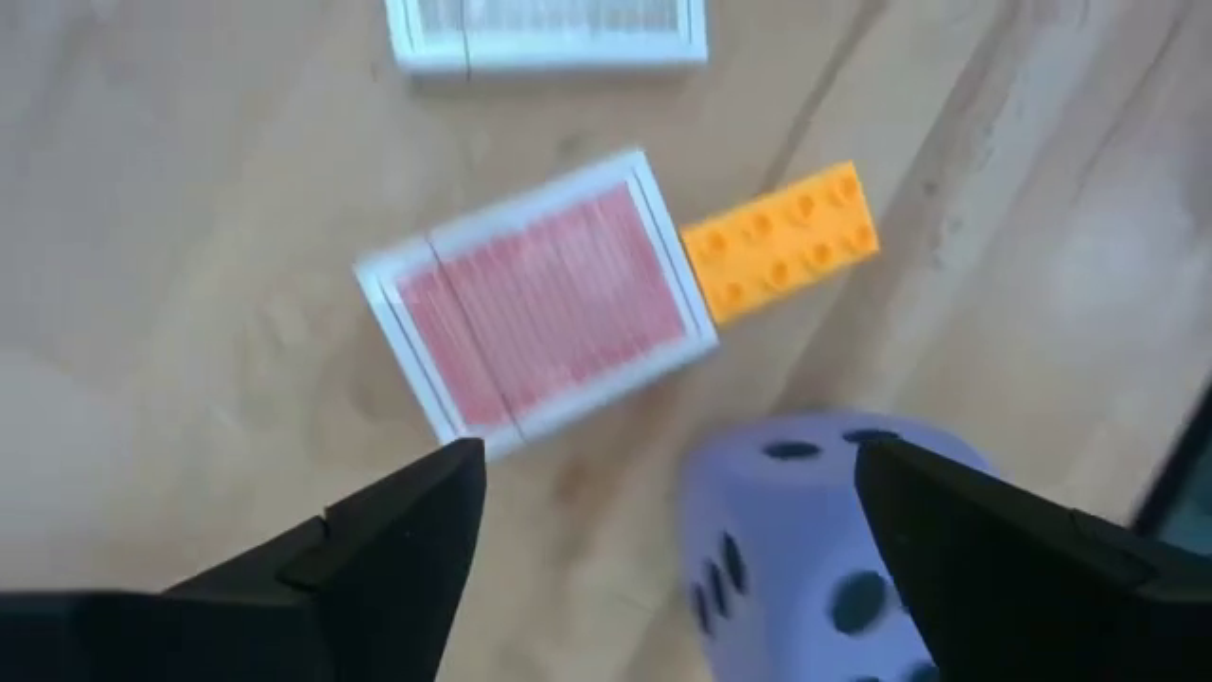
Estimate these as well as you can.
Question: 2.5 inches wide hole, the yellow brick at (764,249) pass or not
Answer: yes

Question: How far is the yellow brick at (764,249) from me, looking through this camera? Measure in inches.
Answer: about 7.7 inches

